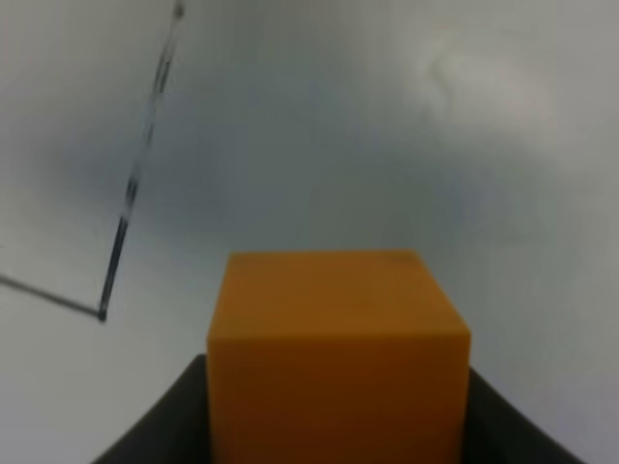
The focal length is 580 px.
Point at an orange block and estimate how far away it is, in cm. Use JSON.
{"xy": [338, 348], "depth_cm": 8.6}
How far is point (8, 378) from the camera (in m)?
0.22
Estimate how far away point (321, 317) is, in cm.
9.1
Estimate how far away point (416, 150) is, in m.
0.17
